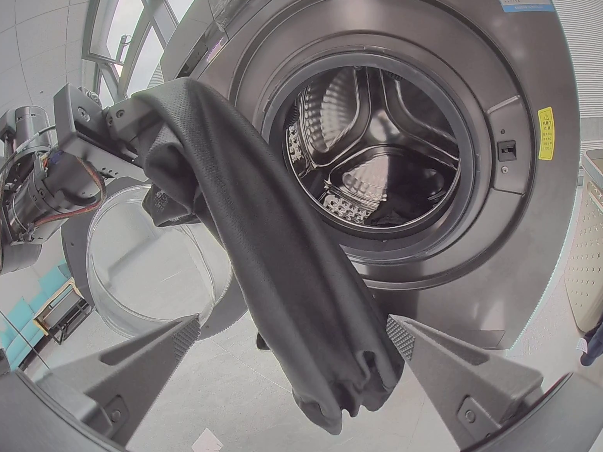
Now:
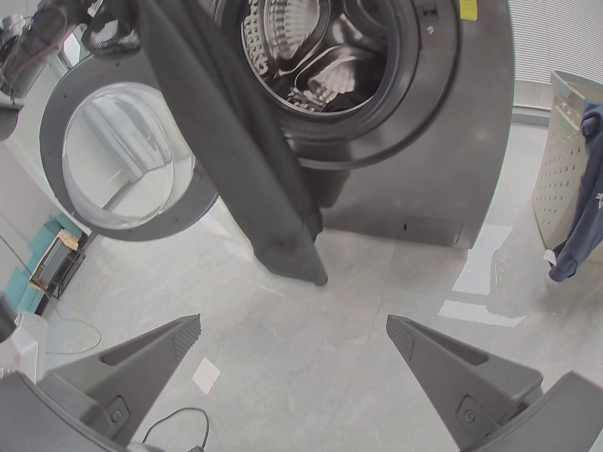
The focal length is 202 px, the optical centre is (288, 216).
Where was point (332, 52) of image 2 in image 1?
[371, 150]
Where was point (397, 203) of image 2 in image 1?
[444, 318]
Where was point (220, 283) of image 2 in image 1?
[244, 382]
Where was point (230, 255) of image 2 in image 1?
[256, 351]
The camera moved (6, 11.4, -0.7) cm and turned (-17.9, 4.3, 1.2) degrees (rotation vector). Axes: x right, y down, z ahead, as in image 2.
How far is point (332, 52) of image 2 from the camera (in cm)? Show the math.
In image 1: (371, 150)
Lens distortion: too large to triangulate
Estimated depth ≈ 44.7 cm
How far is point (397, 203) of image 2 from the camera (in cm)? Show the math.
In image 1: (444, 318)
Lens distortion: too large to triangulate
Estimated depth ≈ 38.3 cm
